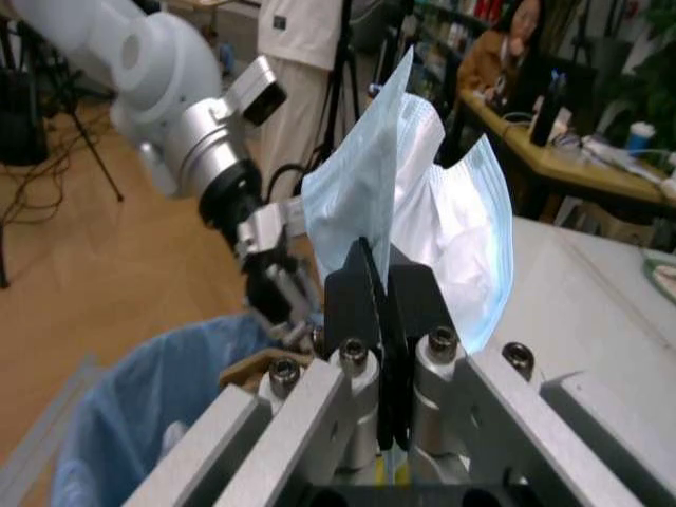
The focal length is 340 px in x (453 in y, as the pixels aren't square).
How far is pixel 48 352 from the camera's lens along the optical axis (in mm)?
1226

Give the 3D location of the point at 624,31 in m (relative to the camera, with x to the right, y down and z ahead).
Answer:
(2.254, -1.314, 2.642)

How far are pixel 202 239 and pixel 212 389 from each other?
5.584 feet

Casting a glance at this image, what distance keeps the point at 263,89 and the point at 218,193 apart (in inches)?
3.18

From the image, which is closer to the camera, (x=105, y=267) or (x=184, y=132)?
(x=184, y=132)

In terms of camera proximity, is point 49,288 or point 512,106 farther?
point 512,106

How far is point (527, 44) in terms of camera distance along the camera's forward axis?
202.2 cm

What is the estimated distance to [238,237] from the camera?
0.997ft

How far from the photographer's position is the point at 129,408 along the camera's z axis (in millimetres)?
247

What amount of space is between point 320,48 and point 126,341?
1.11 m

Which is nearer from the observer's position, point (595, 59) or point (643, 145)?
point (643, 145)

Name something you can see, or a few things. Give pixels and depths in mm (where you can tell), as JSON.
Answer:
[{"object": "bin", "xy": [158, 423], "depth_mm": 266}, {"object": "mask", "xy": [423, 210]}]

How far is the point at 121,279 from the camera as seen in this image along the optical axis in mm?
1548

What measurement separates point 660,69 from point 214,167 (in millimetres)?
2982

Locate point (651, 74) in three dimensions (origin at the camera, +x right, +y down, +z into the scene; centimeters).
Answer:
(204.2, -88.1, 219.6)

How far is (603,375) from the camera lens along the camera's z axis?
48.2cm

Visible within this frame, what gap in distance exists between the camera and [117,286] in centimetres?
151.5

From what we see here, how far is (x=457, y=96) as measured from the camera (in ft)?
7.26
